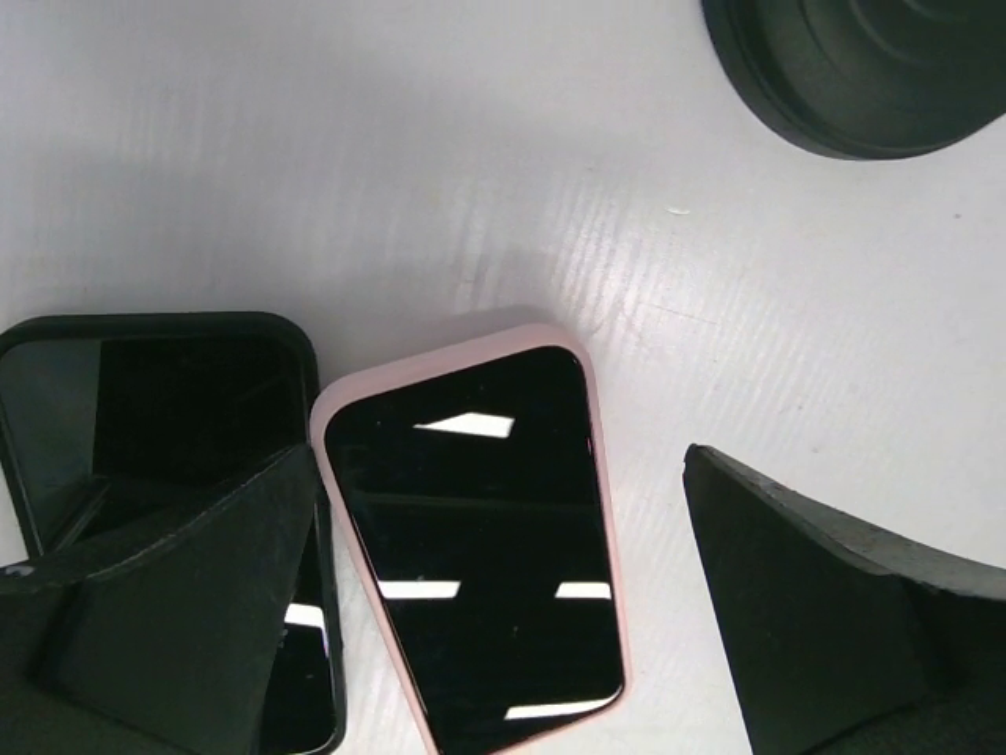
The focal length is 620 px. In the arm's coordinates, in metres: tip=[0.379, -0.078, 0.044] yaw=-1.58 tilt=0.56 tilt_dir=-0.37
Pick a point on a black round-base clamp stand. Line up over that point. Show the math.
Black round-base clamp stand: pixel (860, 79)
Spot straight below the gripper: (483, 423)
Error right in the picture ≈ 0.096 m
Error up in the picture ≈ 0.087 m
Picture right, in the arm's axes = (cos(yaw), sin(yaw)) = (cos(-1.58), sin(-1.58)) = (-0.009, -1.000)
Picture up, in the arm's axes = (-sin(yaw), cos(yaw)) = (1.000, -0.009)
Move = error right × picture right + error up × picture up = 0.096 × (-0.009, -1.000) + 0.087 × (1.000, -0.009) = (0.086, -0.097) m
Goal = tip + move = (0.379, -0.078) + (0.086, -0.097) = (0.465, -0.175) m
Length of the move = √(0.086² + (-0.097)²) = 0.130 m
Lined up already (within 0.02 m)? 0.130 ≥ 0.02, so no
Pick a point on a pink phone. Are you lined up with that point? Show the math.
Pink phone: pixel (459, 452)
Spot straight below the gripper: (483, 423)
Error right in the picture ≈ -0.006 m
Error up in the picture ≈ -0.009 m
Picture right, in the arm's axes = (cos(yaw), sin(yaw)) = (cos(-1.58), sin(-1.58)) = (-0.009, -1.000)
Picture up, in the arm's axes = (-sin(yaw), cos(yaw)) = (1.000, -0.009)
Move = error right × picture right + error up × picture up = -0.006 × (-0.009, -1.000) + (-0.009) × (1.000, -0.009) = (-0.009, 0.006) m
Goal = tip + move = (0.379, -0.078) + (-0.009, 0.006) = (0.370, -0.072) m
Length of the move = √((-0.009)² + 0.006²) = 0.011 m
Lined up (within 0.02 m)? 0.011 < 0.02, so yes
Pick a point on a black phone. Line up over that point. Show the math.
Black phone: pixel (131, 409)
Spot straight below the gripper: (483, 423)
Error right in the picture ≈ -0.087 m
Error up in the picture ≈ 0.010 m
Picture right, in the arm's axes = (cos(yaw), sin(yaw)) = (cos(-1.58), sin(-1.58)) = (-0.009, -1.000)
Picture up, in the arm's axes = (-sin(yaw), cos(yaw)) = (1.000, -0.009)
Move = error right × picture right + error up × picture up = -0.087 × (-0.009, -1.000) + 0.010 × (1.000, -0.009) = (0.011, 0.087) m
Goal = tip + move = (0.379, -0.078) + (0.011, 0.087) = (0.390, 0.009) m
Length of the move = √(0.011² + 0.087²) = 0.088 m
Lined up already (within 0.02 m)? 0.088 ≥ 0.02, so no
